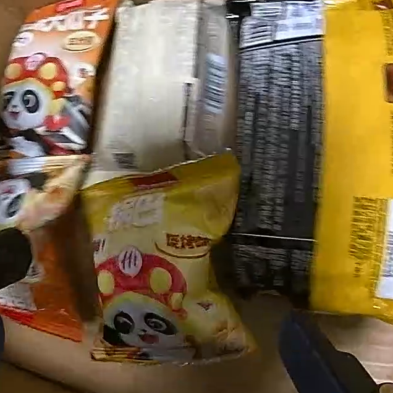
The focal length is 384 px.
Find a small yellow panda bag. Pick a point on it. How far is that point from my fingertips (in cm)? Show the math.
Where the fingertips would meet: pixel (143, 313), depth ≈ 12.9 cm
Small yellow panda bag: pixel (162, 258), depth ≈ 14.5 cm
Ahead = object depth - fingertip depth = 14.5 - 12.9 = 1.6 cm
Right of the fingertips ≈ 0.7 cm
Down from the fingertips ≈ -1.7 cm
Distance = √(ahead² + right² + down²) = √(1.6² + 0.7² + (-1.7)²) = 2.4 cm
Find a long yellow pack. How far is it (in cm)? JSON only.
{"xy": [389, 160], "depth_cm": 11.5}
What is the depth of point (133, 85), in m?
0.18
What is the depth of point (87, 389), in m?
0.19
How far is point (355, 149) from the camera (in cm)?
12.3
